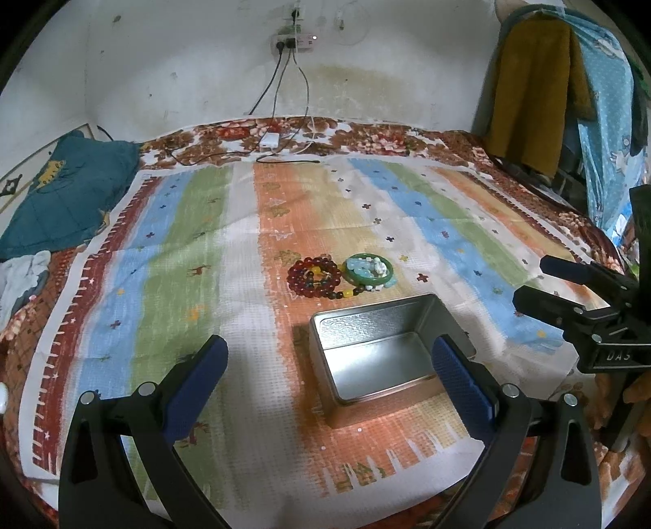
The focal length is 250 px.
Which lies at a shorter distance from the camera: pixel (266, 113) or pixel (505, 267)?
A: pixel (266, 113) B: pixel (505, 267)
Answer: B
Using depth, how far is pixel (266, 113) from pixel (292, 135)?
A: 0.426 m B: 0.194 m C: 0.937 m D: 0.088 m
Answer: B
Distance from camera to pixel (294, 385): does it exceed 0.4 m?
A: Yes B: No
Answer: B
